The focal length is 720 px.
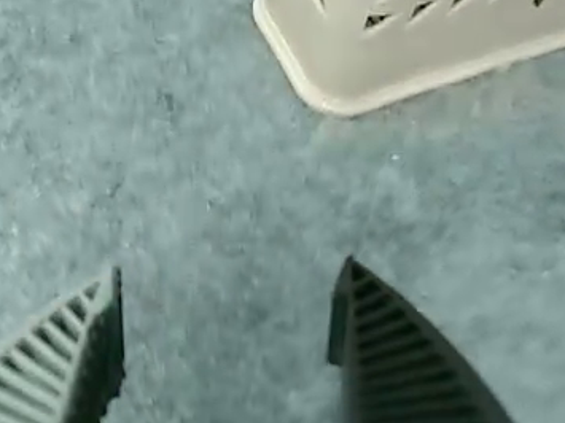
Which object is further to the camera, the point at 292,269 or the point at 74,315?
the point at 292,269

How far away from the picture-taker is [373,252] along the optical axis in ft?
0.723

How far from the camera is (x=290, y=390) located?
201 mm

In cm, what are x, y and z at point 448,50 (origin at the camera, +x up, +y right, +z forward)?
(5.2, 5.2, 23.7)

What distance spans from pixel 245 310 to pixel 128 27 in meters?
0.101

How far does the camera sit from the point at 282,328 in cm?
20.7

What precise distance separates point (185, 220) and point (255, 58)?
6.2 cm

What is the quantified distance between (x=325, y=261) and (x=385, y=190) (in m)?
0.031

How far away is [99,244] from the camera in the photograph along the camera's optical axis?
205 millimetres

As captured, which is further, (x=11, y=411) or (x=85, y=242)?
(x=85, y=242)

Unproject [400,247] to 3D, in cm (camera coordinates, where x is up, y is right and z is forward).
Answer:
(-1.0, 3.4, 22.3)

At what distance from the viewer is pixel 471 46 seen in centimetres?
24.3

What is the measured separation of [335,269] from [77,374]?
127 mm

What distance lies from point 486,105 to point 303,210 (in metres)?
0.073

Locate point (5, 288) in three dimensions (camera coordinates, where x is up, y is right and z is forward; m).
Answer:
(-0.022, -0.077, 0.196)

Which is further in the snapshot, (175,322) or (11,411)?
(175,322)

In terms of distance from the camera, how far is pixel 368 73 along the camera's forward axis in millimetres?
228

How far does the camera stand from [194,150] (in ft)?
0.723

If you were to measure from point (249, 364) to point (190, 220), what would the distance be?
0.145ft

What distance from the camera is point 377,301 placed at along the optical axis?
11.8 centimetres

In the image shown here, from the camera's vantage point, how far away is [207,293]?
20.6 centimetres
